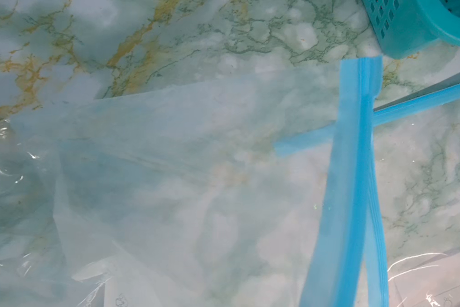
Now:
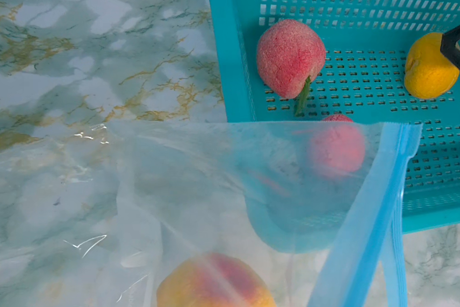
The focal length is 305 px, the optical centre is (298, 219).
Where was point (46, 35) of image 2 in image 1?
out of view
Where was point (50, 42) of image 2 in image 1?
out of view
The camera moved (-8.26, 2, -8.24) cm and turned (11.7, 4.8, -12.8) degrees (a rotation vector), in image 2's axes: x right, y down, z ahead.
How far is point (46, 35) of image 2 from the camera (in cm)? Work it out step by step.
Same point in image 1: out of view, so can't triangulate
Depth by eye ≈ 28.9 cm
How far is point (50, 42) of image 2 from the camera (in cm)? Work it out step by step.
Same point in image 1: out of view, so can't triangulate
Depth by eye ≈ 28.8 cm
